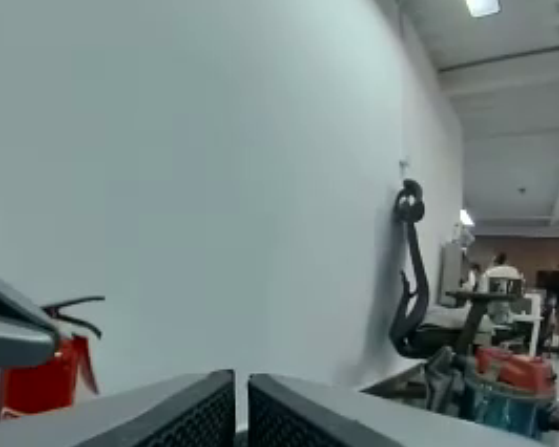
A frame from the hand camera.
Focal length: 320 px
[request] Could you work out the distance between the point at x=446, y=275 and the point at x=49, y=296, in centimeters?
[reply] About 269.0cm.
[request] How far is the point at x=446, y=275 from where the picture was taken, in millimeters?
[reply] About 2473mm.
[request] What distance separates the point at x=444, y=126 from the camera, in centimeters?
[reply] About 276.0cm.
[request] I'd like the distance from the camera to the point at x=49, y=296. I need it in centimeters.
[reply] About 48.8cm.
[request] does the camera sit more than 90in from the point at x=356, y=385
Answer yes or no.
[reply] No.
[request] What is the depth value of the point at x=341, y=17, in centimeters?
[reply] About 130.6cm.
